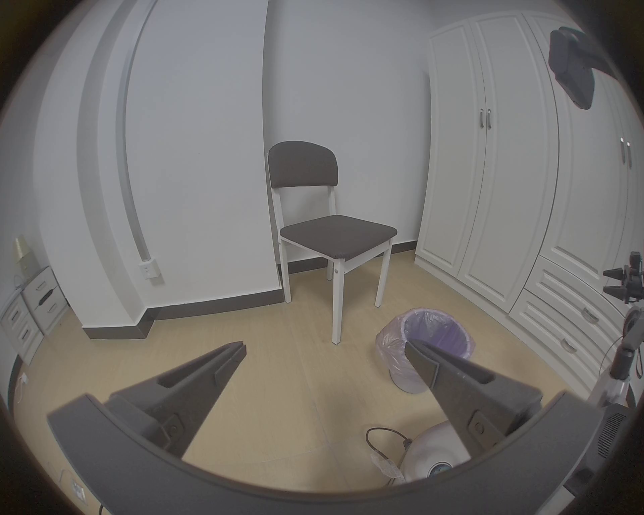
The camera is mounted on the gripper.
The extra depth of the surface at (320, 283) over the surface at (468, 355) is 75.3 centimeters.
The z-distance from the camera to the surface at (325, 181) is 82.1 centimeters.
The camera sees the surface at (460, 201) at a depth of 83.7 centimeters.
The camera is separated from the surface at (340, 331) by 66.9 centimeters.
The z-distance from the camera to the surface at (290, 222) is 106.3 centimeters.
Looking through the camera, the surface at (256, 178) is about 65.3 centimeters away.
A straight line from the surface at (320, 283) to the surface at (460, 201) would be 101.5 centimeters long.
